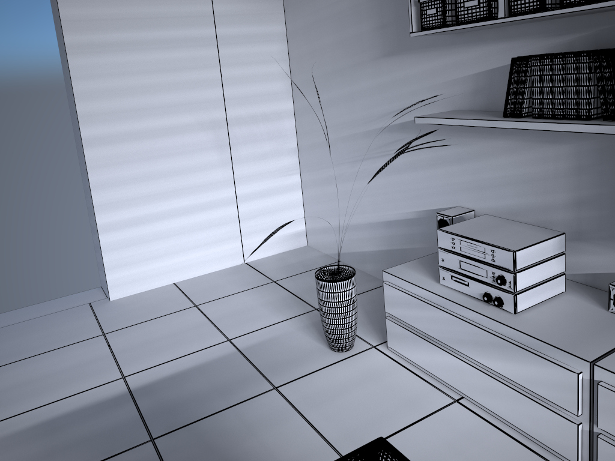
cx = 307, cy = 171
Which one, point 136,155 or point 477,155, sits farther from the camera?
point 136,155

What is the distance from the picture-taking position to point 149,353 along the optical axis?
120 inches

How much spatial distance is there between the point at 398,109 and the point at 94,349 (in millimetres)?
2334

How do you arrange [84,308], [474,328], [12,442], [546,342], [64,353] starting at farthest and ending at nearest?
[84,308] → [64,353] → [12,442] → [474,328] → [546,342]

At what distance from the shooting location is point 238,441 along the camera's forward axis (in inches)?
88.1

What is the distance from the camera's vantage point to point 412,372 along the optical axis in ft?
8.57

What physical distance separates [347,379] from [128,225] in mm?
2045

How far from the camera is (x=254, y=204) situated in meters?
4.34

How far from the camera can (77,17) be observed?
352 cm

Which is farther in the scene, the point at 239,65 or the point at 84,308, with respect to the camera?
the point at 239,65

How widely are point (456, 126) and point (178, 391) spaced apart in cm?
199

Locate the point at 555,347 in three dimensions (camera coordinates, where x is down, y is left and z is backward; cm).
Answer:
(63, -89, -191)

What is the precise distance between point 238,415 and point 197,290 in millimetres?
1571

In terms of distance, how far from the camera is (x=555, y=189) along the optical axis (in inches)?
95.3

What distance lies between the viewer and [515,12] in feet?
6.93

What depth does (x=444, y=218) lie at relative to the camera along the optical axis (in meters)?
2.83

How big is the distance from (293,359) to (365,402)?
54 cm

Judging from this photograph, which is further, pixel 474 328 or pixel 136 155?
pixel 136 155

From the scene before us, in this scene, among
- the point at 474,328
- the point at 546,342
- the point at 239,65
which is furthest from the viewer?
the point at 239,65

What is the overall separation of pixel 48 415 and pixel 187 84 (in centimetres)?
232

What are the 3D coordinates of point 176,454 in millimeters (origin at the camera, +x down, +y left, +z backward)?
(1174, 544, -2194)

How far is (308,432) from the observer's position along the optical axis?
225cm

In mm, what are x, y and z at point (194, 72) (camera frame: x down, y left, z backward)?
(-739, 847, -3961)
